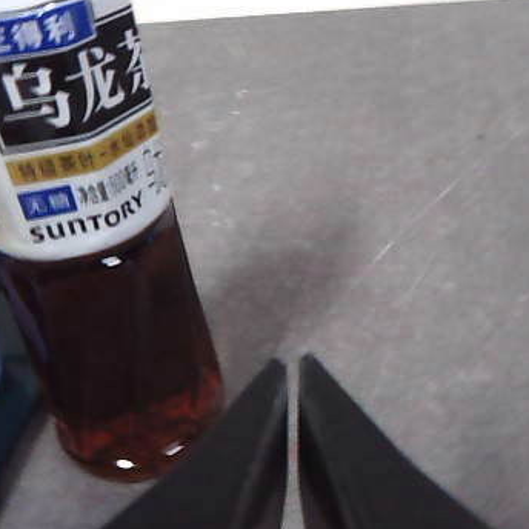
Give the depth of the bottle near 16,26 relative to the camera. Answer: 0.163 metres
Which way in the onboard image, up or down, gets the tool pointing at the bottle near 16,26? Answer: up
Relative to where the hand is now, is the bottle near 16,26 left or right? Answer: left
